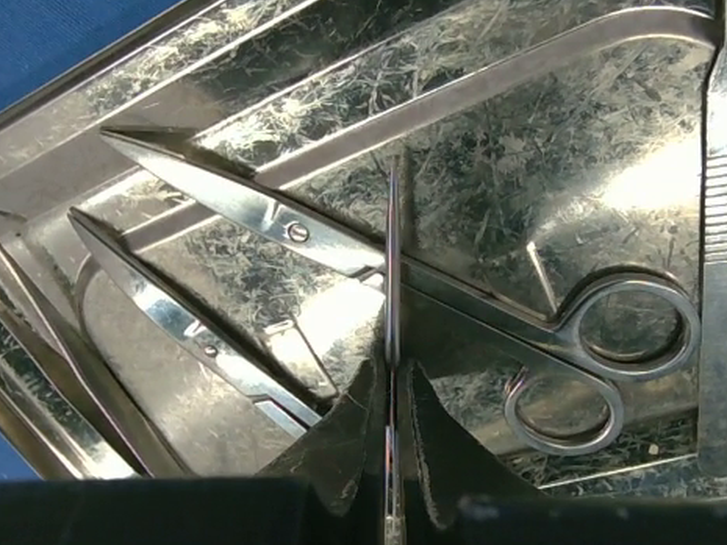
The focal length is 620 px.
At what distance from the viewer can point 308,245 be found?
0.465 feet

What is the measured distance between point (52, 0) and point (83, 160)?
33 millimetres

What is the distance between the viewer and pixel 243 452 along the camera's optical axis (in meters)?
0.177

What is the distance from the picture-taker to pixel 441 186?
5.10 inches

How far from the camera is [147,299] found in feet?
0.520

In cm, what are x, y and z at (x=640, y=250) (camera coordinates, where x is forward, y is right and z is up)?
(12.6, 5.8, 0.5)

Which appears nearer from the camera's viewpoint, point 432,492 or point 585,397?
point 432,492

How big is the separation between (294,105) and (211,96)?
0.70 inches

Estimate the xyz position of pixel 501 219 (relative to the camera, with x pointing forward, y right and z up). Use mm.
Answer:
(130, 29, 11)

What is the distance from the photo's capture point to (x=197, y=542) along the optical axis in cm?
3.2

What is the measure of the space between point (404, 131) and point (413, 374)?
0.165 ft

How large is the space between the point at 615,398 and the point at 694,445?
0.025m

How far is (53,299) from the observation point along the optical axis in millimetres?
167

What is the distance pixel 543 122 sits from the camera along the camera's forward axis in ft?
0.392

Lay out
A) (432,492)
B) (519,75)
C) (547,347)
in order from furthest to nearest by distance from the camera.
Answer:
(547,347) → (519,75) → (432,492)

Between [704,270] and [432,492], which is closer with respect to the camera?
[432,492]

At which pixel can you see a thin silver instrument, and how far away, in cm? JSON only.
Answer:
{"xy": [393, 253], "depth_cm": 13.7}

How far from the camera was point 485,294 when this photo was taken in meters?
0.139
